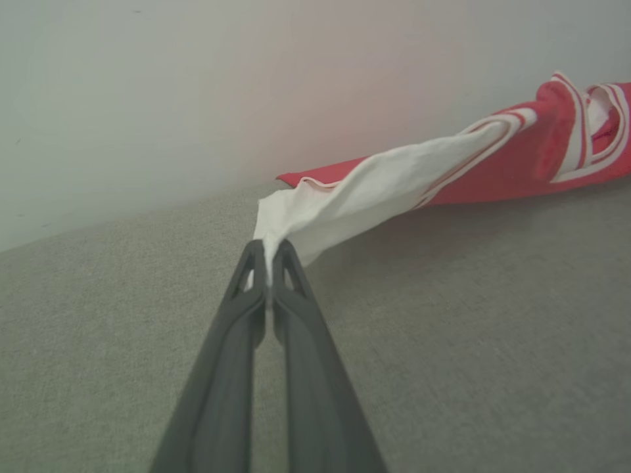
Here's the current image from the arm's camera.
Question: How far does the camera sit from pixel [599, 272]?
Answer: 21.9 cm

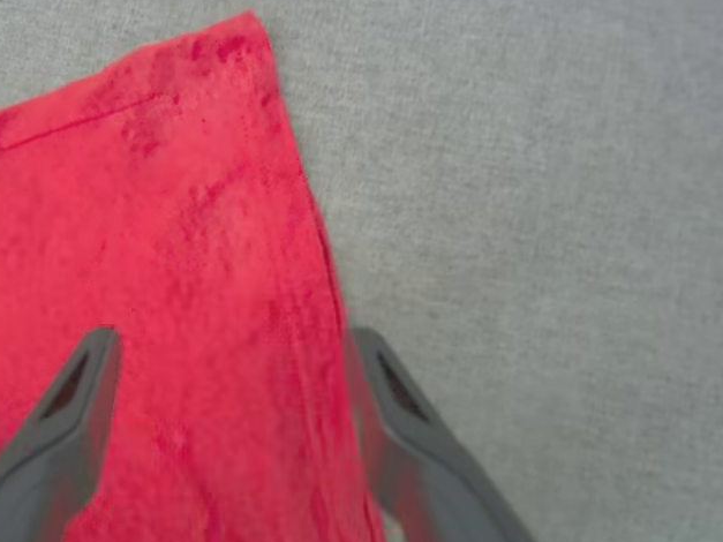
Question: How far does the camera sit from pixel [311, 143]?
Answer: 21.3 cm

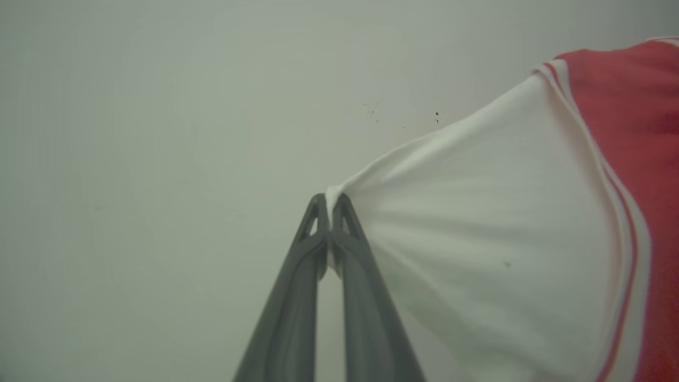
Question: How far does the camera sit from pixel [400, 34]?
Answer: 43.7 cm

